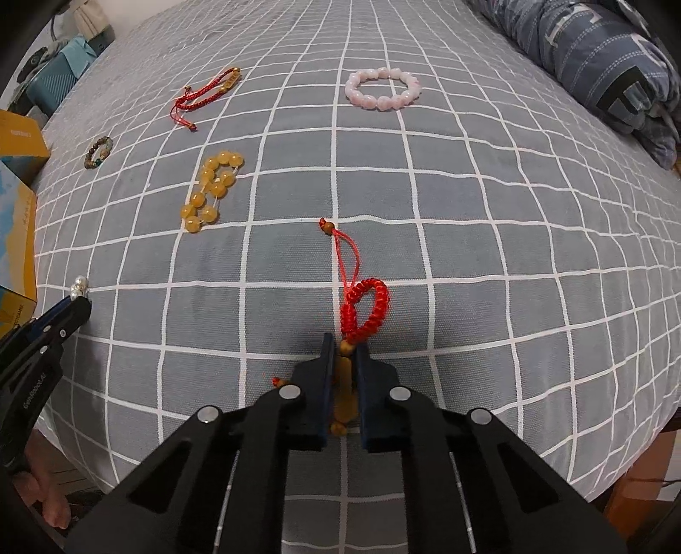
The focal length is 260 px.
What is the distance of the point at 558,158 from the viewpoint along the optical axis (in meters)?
0.163

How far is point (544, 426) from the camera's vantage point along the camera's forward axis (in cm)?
10.2

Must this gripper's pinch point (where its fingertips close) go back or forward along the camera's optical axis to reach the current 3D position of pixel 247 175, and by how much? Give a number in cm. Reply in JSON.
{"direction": "forward", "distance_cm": 2.3}

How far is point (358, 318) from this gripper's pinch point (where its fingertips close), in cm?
1.7

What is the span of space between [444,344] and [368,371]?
5.0cm

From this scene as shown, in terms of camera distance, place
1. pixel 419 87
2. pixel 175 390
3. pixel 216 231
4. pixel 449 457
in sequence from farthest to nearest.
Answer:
pixel 419 87 → pixel 216 231 → pixel 175 390 → pixel 449 457

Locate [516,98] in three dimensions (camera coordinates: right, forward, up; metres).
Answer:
(0.188, 0.196, 0.200)

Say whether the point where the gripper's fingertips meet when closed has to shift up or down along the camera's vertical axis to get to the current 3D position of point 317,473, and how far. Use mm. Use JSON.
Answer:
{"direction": "down", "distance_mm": 54}

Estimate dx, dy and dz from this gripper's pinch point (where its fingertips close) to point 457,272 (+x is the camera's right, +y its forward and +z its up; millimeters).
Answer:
(59, 6, 39)

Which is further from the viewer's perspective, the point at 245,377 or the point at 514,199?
the point at 514,199

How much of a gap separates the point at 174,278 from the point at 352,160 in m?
0.132

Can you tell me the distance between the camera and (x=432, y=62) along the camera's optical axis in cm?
22.1

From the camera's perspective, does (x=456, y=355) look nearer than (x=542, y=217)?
Yes

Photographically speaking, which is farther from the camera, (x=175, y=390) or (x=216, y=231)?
(x=216, y=231)

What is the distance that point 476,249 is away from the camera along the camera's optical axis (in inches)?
5.48

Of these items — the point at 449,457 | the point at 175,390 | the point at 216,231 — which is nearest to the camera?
the point at 449,457

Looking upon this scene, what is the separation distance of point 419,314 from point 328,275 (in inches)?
1.96

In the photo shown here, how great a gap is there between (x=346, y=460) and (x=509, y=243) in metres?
0.151

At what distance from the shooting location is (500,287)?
131mm

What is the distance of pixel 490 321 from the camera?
0.410 feet

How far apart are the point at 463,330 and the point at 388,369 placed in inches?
2.11

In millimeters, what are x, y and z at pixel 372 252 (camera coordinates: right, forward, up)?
(13, 138, 13)

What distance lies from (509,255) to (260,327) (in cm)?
14.7

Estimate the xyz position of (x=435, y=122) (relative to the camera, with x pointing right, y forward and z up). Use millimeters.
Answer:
(68, 171, 120)

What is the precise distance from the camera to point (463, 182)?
0.155 metres

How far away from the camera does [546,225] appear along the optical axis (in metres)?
0.145

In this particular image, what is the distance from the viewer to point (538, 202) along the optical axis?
15.1cm
